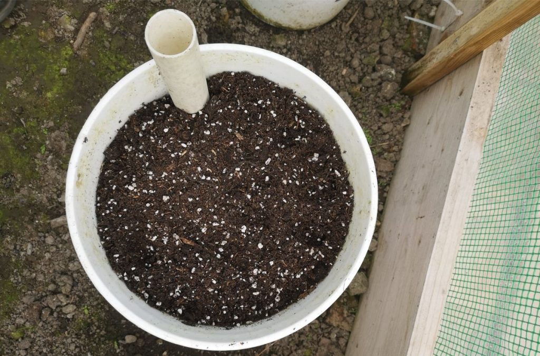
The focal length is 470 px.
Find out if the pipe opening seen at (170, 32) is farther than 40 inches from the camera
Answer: no
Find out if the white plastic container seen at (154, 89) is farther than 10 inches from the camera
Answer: yes
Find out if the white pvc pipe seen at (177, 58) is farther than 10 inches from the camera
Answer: yes
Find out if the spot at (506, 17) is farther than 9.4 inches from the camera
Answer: yes
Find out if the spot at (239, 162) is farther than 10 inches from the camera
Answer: yes
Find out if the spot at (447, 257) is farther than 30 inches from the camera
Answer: no
